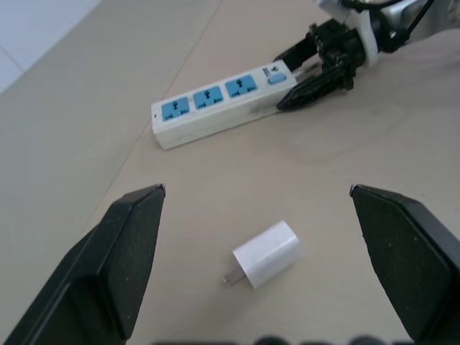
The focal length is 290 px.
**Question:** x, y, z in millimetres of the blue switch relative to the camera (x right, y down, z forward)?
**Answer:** [53, -108, 322]

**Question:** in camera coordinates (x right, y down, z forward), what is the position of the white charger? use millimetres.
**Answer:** [30, 56, 204]

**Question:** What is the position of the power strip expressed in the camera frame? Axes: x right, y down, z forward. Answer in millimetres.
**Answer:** [10, -83, 323]

